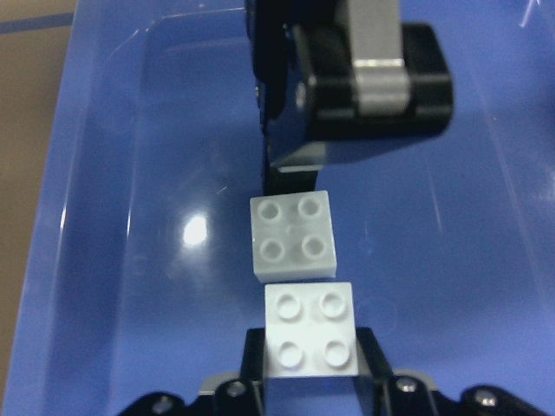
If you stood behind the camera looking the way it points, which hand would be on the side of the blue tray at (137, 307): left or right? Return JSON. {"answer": "left"}
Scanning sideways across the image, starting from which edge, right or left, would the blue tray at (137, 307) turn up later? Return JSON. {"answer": "right"}
